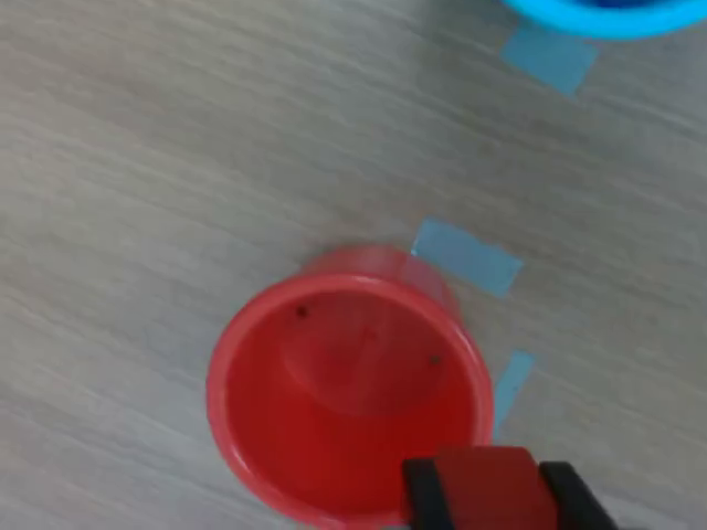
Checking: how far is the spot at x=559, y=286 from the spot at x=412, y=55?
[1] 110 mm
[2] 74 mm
1
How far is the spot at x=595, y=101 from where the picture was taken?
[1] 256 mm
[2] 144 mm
1
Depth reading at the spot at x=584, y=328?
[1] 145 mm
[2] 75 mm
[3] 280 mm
3
